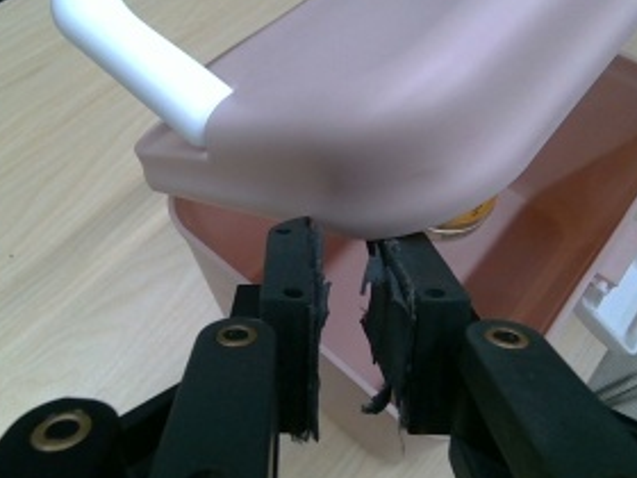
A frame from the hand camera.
Prompt: From where the camera stands, is the spot at (x=622, y=310) or the spot at (x=305, y=458) closer?
Response: Should be the spot at (x=622, y=310).

Prompt: What's the range from the camera to the spot at (x=144, y=14)? (in m)
Response: It's about 0.466 metres away.

Prompt: What's the depth of the spot at (x=356, y=146) in this frame? (in m)
Response: 0.086 metres or so.

Prompt: Distance from the spot at (x=230, y=190) to the spot at (x=629, y=301)? (in m)
Response: Just about 0.175 metres.

Prompt: How far does the camera sit from the spot at (x=230, y=190)? (in m)
Response: Somewhere near 0.134 metres.

